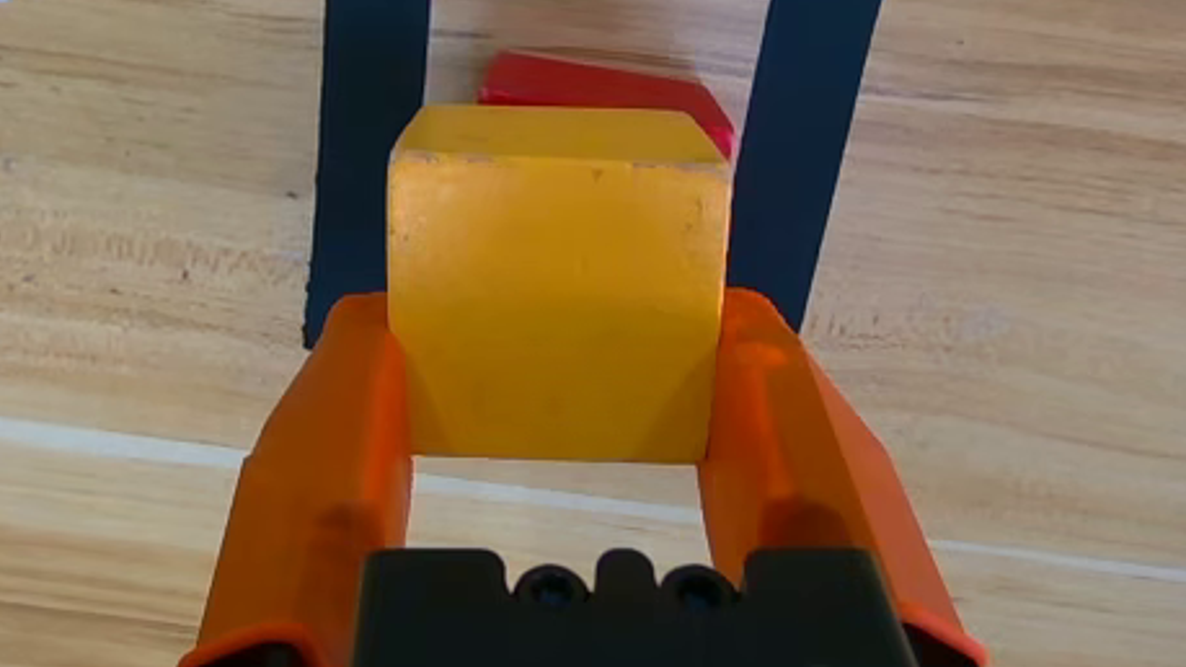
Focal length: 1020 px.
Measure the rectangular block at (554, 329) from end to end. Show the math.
Physical span ≈ 4.7 cm
Endpoints: (550, 459), (562, 110)
Span in the image = √((562 - 550)² + (459 - 110)²) = 349 px
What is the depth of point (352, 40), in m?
0.193
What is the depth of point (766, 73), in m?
0.191
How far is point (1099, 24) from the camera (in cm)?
18.5
